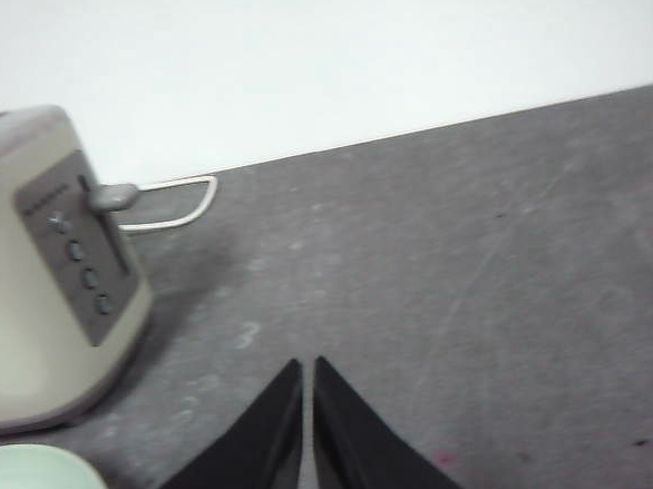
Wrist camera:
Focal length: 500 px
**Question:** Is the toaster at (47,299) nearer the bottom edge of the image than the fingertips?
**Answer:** No.

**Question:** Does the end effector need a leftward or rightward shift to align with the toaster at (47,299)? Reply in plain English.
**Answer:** With the gripper as reference, the toaster at (47,299) sits to the left.

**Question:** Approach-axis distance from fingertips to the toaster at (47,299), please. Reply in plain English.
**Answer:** The approach-axis offset between the TCP and the toaster at (47,299) is 162 mm.

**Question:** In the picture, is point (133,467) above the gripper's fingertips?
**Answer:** No.

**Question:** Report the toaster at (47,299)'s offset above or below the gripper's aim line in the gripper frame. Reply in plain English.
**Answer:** The TCP, moving up or down in the gripper frame to center on the toaster at (47,299), needs to go 60 mm down.

